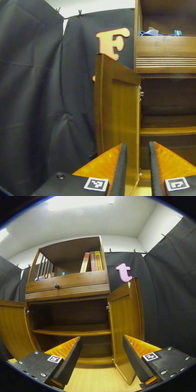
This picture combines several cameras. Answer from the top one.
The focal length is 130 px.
(1) Taking depth into account, what's the distance between pixel column 39, row 70 and pixel column 86, row 21?
1: 106.4 cm
2: 152.9 cm
3: 74.0 cm
4: 219.7 cm
Solution: 3: 74.0 cm
(2) Taking depth into account, what's the distance between pixel column 185, row 49 and pixel column 93, row 71?
1: 142.5 cm
2: 82.9 cm
3: 420.8 cm
4: 244.9 cm
Solution: 2: 82.9 cm
(3) Taking depth into account, what's the distance between pixel column 102, row 169 and pixel column 64, row 2?
1: 418.0 cm
2: 257.4 cm
Solution: 2: 257.4 cm
(4) Report the depth value at pixel column 39, row 70.
1: 89.3 cm
2: 280.4 cm
3: 158.2 cm
Solution: 1: 89.3 cm
